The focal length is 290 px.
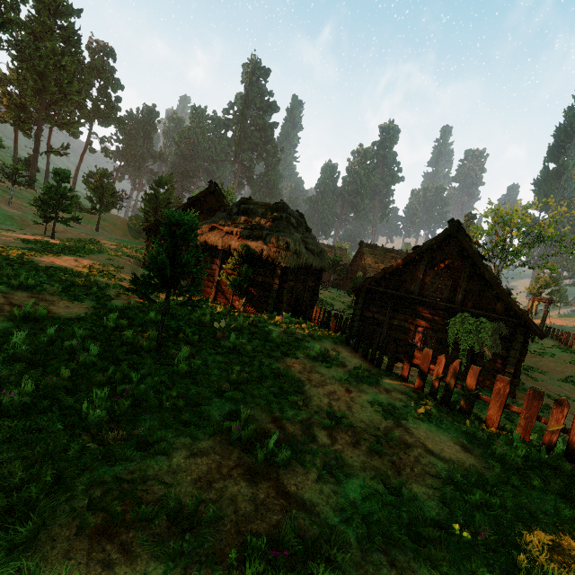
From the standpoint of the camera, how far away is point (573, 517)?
411 centimetres

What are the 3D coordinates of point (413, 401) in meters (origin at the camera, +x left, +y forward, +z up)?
(-3.24, 7.37, -2.91)

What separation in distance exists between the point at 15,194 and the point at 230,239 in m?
43.1

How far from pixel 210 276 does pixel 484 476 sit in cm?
1500

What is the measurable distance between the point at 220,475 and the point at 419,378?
6.69 metres

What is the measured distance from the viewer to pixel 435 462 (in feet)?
16.3

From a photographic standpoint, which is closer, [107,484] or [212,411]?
[107,484]

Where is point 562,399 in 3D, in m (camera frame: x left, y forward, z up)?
(-5.81, 6.07, -2.36)

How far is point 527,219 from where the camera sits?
34.4 metres

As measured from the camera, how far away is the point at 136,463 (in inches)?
149

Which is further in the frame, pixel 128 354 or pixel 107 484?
pixel 128 354

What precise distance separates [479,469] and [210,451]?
4559mm

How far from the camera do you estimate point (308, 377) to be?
7.65 metres

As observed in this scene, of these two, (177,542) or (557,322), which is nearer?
(177,542)

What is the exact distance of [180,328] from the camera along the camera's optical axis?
9.27 m

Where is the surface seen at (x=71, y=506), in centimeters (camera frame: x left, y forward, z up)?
(230, 306, -233)

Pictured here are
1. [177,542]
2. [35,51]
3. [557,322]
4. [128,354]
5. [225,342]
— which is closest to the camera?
[177,542]

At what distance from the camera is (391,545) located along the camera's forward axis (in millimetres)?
3387

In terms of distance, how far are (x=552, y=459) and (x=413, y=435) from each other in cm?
283

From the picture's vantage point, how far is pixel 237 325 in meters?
10.5

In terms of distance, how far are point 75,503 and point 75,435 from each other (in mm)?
1110

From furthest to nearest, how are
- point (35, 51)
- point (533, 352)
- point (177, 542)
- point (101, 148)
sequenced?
point (101, 148) → point (35, 51) → point (533, 352) → point (177, 542)

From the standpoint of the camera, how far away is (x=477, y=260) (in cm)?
1427
